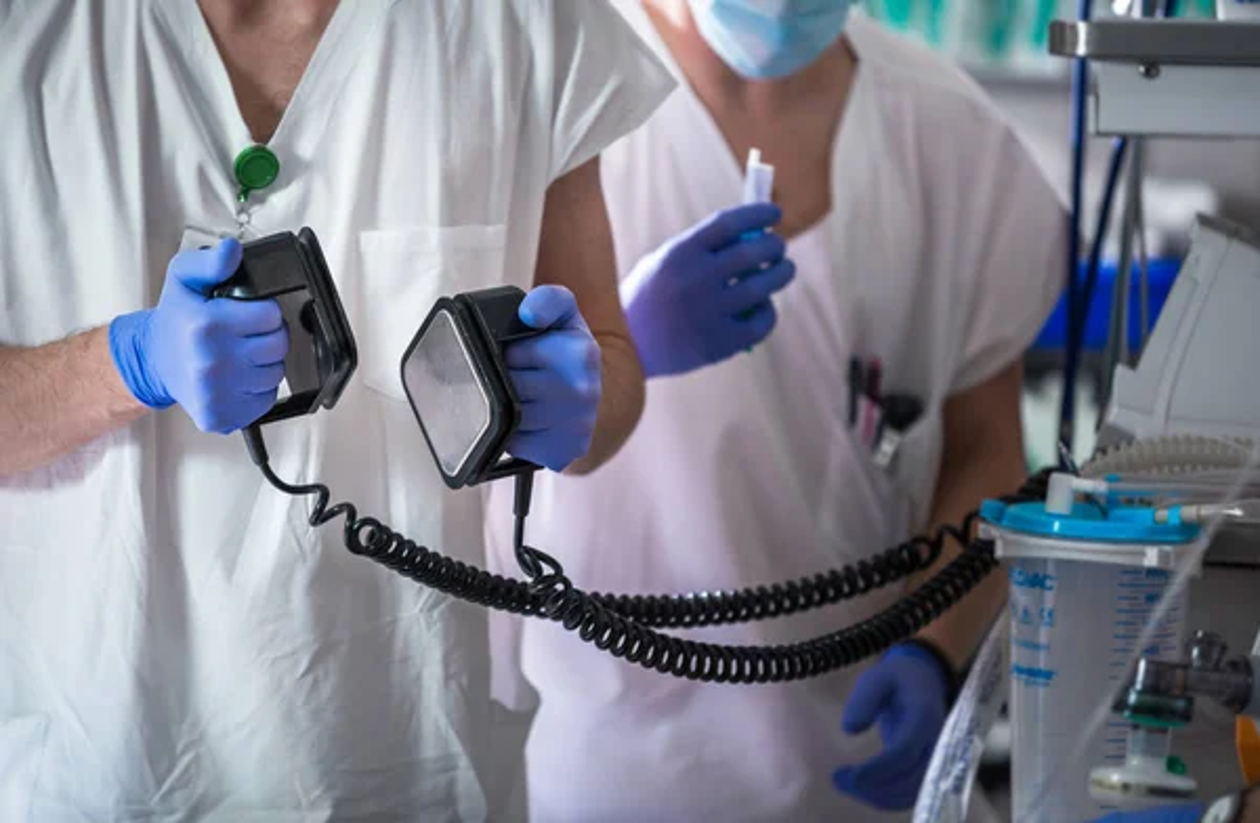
distance the chest pocket seen at (x=414, y=288) to the blue nitrile glove seen at (x=202, y=345) - 0.24 m
the blue canister lid end-to-end length - 0.15 m
the blue nitrile glove seen at (x=202, y=345) width estimate - 0.11 m
